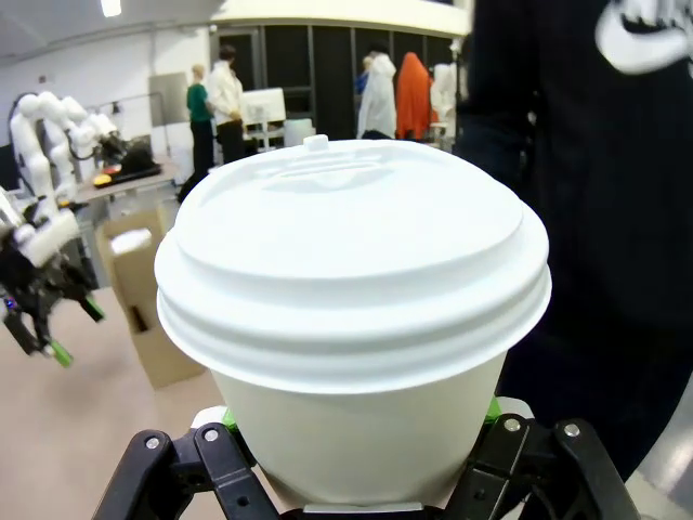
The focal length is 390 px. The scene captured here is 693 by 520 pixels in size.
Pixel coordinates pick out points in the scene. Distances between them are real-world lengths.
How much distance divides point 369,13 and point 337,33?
68.7 cm

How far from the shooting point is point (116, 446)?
1.303 feet

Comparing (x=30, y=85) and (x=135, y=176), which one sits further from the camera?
(x=30, y=85)

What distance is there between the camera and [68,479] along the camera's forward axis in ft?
1.11

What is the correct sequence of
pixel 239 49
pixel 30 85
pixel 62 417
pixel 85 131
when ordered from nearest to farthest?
pixel 62 417
pixel 85 131
pixel 30 85
pixel 239 49

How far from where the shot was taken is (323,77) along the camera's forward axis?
6.30m

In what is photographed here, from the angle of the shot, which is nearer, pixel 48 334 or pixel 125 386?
pixel 48 334

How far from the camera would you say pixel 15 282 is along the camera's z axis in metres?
0.35

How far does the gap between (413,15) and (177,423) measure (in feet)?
25.46

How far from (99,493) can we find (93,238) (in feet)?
5.99

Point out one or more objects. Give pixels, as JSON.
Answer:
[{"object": "cup", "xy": [353, 283]}]

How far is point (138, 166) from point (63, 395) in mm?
1718

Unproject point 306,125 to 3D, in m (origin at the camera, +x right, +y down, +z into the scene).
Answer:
(-0.486, -1.770, 4.613)

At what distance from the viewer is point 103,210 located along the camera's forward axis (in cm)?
205.9

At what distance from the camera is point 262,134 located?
4892mm

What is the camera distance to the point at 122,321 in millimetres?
657

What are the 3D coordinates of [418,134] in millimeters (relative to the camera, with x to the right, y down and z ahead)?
(789, -1476, 4118)

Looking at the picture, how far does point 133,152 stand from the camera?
5.993 feet
